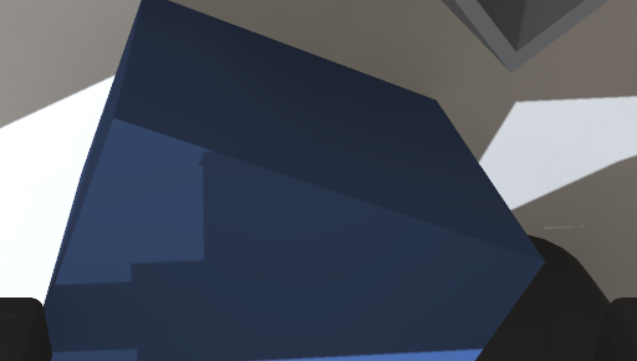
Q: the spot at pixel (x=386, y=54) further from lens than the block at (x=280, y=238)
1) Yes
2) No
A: 1
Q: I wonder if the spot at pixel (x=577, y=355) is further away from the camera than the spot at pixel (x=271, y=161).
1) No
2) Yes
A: 2
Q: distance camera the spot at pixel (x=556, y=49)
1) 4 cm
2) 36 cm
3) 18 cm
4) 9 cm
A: 3
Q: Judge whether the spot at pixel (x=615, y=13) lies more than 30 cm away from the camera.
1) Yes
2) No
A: 2
